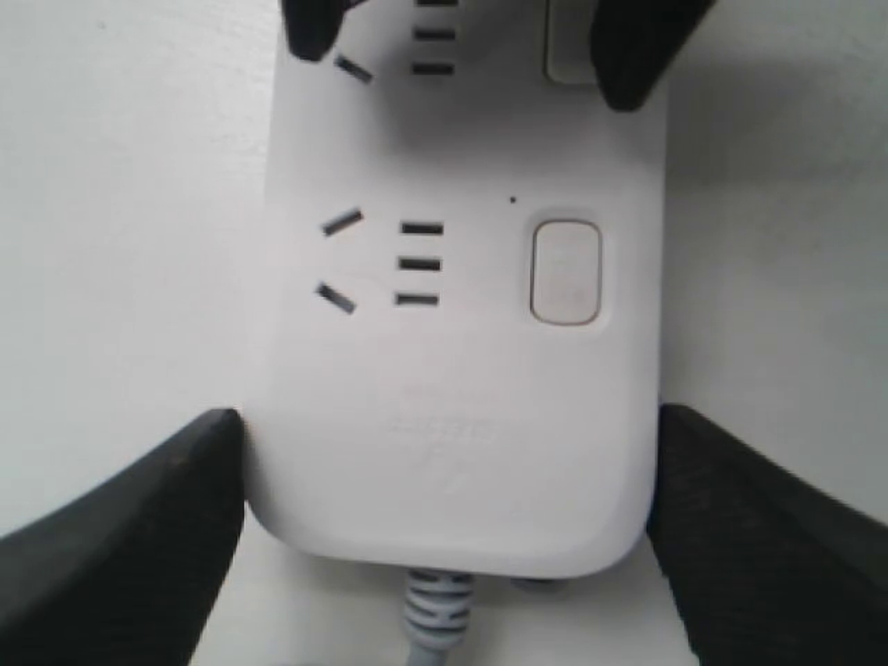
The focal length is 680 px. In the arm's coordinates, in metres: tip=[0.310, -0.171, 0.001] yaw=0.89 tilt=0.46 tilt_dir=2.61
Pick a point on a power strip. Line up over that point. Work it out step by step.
Power strip: pixel (451, 405)
Going straight down, the gripper lands at: (450, 484)
Error right in the image ≈ 0.001 m
Error up in the image ≈ 0.014 m
Image right, in the arm's axes = (cos(yaw), sin(yaw)) = (cos(0.89), sin(0.89)) = (0.629, 0.777)
Image up, in the arm's axes = (-sin(yaw), cos(yaw)) = (-0.777, 0.629)
Move = error right · image right + error up · image up = 0.001 · (0.629, 0.777) + 0.014 · (-0.777, 0.629) = (-0.010, 0.010) m
New position = tip + move = (0.310, -0.171) + (-0.010, 0.010) = (0.300, -0.161) m
Distance to move = √((-0.010)² + 0.010²) = 0.014 m
Lined up before the move (within 0.02 m)? 0.014 < 0.02, so yes
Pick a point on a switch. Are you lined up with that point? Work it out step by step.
Switch: pixel (565, 283)
Going straight down, the gripper lands at: (450, 484)
Error right in the image ≈ 0.020 m
Error up in the image ≈ 0.034 m
Image right, in the arm's axes = (cos(yaw), sin(yaw)) = (cos(0.89), sin(0.89)) = (0.629, 0.777)
Image up, in the arm's axes = (-sin(yaw), cos(yaw)) = (-0.777, 0.629)
Move = error right · image right + error up · image up = 0.020 · (0.629, 0.777) + 0.034 · (-0.777, 0.629) = (-0.014, 0.037) m
New position = tip + move = (0.310, -0.171) + (-0.014, 0.037) = (0.296, -0.134) m
Distance to move = √((-0.014)² + 0.037²) = 0.040 m
Lined up (within 0.02 m)? 0.040 ≥ 0.02, so no
